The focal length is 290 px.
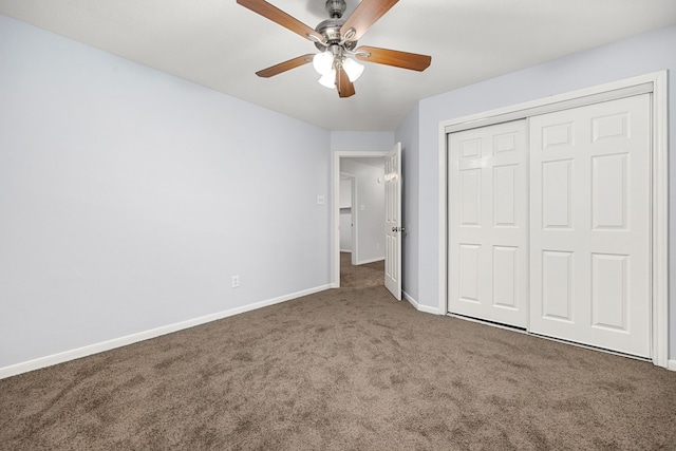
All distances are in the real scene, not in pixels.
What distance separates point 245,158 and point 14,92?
1789mm

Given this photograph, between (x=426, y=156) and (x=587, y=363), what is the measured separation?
227 centimetres

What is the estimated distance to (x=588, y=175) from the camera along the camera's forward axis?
2.34 meters

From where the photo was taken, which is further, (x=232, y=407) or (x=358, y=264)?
(x=358, y=264)

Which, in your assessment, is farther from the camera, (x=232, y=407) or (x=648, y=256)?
(x=648, y=256)

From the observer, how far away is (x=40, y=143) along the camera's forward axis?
2.05 m

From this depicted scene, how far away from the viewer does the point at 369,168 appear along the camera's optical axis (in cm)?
710

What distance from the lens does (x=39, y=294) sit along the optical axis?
2051 mm

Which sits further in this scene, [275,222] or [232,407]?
[275,222]

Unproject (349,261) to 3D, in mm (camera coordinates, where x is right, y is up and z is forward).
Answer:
(277, -897, 7270)

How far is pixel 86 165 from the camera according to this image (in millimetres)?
2244

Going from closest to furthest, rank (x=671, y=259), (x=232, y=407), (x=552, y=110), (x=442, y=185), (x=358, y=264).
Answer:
(x=232, y=407), (x=671, y=259), (x=552, y=110), (x=442, y=185), (x=358, y=264)

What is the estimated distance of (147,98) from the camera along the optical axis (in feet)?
8.43

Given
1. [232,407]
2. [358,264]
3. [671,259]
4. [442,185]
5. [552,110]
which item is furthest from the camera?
[358,264]

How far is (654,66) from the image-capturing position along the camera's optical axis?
2.06 metres

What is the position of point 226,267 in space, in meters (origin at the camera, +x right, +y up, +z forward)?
(-1.21, -0.46, 3.17)

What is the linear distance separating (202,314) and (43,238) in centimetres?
140

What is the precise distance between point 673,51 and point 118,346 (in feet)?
15.3

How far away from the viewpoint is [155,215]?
2633mm

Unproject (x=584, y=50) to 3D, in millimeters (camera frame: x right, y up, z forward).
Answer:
(1952, 1388, 2305)

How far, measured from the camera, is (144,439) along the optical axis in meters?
1.38

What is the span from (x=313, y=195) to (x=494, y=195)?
2.31 meters

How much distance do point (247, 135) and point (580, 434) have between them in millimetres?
3598
